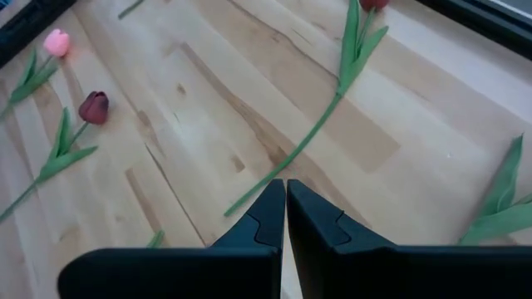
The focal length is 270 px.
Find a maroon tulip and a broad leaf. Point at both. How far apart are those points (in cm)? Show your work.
Maroon tulip: at (95, 106), depth ≈ 37.6 cm
Broad leaf: at (499, 198), depth ≈ 21.5 cm
Difference across the image ≈ 43.7 cm
Depth difference = 37.6 - 21.5 = 16.1 cm
Distance = √(difference across the image² + depth difference²) = √(43.7² + 16.1²) = 46.6 cm
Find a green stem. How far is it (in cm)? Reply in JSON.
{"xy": [329, 110], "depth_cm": 29.4}
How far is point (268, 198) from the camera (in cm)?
8.6
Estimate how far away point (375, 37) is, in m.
0.302
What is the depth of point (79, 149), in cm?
38.8
